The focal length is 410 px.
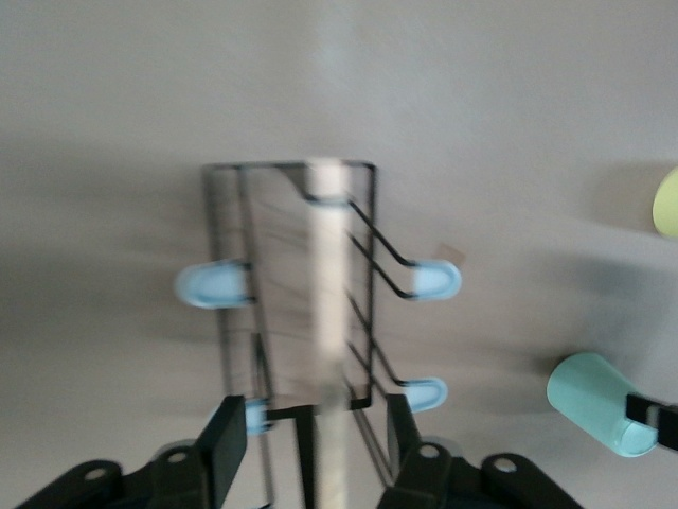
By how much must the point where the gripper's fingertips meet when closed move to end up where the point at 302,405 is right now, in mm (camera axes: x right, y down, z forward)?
(-27, 75, 221)

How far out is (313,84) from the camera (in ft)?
1.01

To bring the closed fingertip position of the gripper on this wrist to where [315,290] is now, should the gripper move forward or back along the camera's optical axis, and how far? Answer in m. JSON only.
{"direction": "forward", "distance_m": 0.190}

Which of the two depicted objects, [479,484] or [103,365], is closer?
[479,484]

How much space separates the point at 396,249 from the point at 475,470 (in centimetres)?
25.7

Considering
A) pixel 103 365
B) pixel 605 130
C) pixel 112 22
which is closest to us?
pixel 112 22

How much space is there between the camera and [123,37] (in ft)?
0.91

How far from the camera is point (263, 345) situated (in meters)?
0.36

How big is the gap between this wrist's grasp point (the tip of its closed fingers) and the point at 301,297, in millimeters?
193

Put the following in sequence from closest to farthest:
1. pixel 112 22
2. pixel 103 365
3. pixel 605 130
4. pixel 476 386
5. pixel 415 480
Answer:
pixel 415 480, pixel 112 22, pixel 103 365, pixel 605 130, pixel 476 386

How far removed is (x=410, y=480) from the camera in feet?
0.32

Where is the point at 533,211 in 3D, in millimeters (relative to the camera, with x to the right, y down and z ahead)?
(176, -44, 378)

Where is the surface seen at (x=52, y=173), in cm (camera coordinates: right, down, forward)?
(-20.9, -6.2, 29.3)

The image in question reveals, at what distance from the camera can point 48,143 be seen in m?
0.29

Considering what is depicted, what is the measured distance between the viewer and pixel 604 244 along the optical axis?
1.325 feet

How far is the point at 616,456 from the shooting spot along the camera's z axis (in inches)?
19.63

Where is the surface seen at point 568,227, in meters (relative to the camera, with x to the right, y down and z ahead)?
(0.216, -0.030, 0.390)

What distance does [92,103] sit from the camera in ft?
0.94

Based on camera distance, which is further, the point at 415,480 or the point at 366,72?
the point at 366,72

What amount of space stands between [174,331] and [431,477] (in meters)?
0.29

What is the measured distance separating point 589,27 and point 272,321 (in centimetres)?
36.3

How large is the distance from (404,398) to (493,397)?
1.069 feet

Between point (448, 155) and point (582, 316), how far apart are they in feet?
0.76

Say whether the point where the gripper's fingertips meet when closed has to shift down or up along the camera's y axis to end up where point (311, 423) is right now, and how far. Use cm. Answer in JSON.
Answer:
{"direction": "down", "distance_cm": 9.1}

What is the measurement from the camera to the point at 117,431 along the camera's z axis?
1.183ft

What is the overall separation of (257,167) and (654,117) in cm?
36.1

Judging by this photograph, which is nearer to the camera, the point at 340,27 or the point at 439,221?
the point at 340,27
